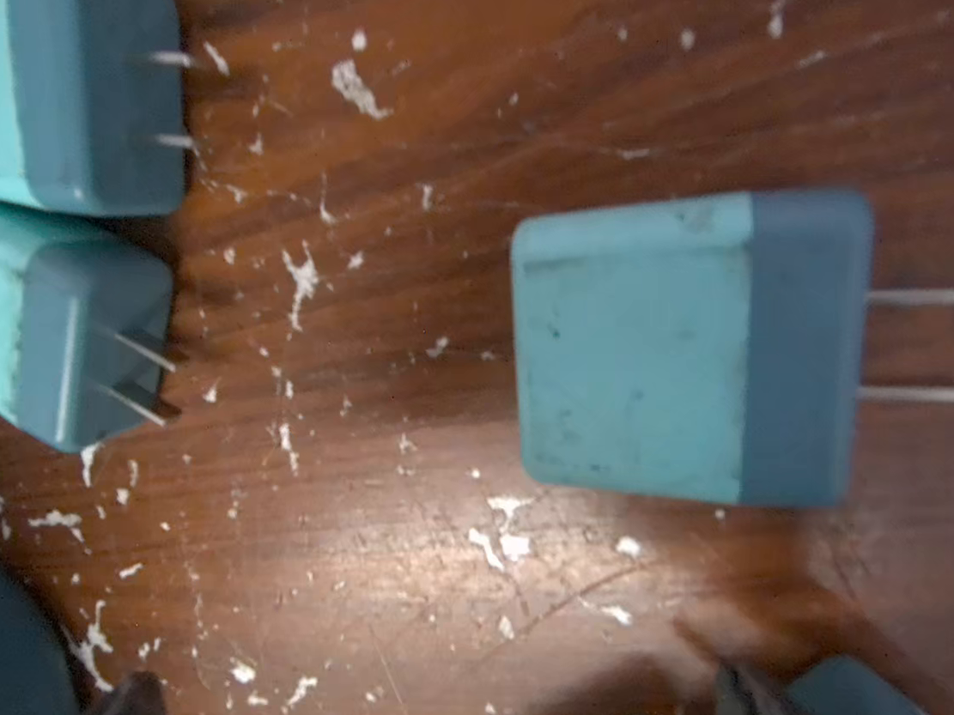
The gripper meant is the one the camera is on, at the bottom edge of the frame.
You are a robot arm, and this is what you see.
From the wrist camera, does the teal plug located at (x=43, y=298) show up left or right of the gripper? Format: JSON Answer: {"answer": "left"}
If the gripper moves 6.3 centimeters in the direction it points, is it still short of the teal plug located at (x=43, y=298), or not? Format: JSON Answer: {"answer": false}
